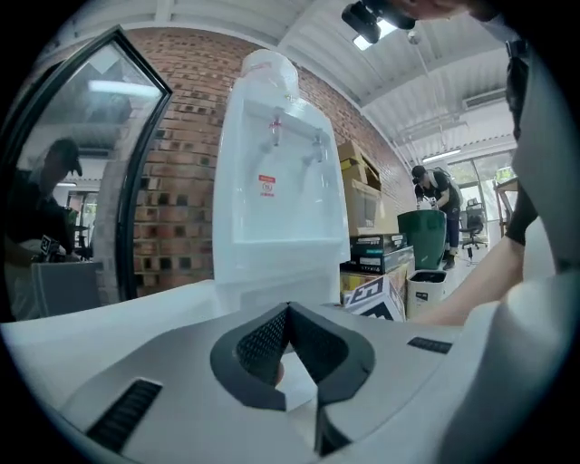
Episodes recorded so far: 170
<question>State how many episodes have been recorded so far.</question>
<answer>170 episodes</answer>
<question>What's the 3D distance the brick wall seen at 177,180 to the spot at pixel 292,217, in centimeters? Tell me briefly.</question>
<answer>50 cm</answer>
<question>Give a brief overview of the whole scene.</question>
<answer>A gripper's wide-angle camera looks across an indoor room with a white water dispenser standing against a wall. Boxes and bins sit to the right of the dispenser, and a person in dark clothes is bending over in the background. A dark-framed mirror or glass panel on the left shows a person in a cap.</answer>
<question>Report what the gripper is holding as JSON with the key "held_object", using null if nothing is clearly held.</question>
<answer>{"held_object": null}</answer>
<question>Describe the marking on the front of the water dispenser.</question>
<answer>It has a small red label with a round symbol on it, below the taps.</answer>
<question>If I'm looking through this camera, how far away is the brick wall seen at 177,180, in centimeters? Tell me briefly.</question>
<answer>About 43 cm from the camera.</answer>
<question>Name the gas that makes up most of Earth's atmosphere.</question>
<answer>Nitrogen</answer>
